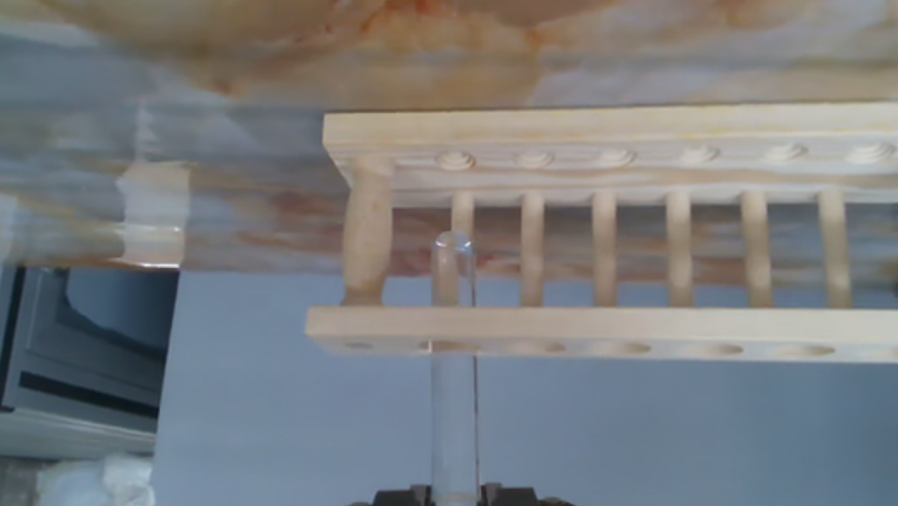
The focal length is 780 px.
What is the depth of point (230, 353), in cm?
61.9
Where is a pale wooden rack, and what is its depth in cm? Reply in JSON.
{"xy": [749, 155], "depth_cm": 27.1}
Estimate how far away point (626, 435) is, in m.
0.610
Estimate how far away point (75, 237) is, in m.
0.421
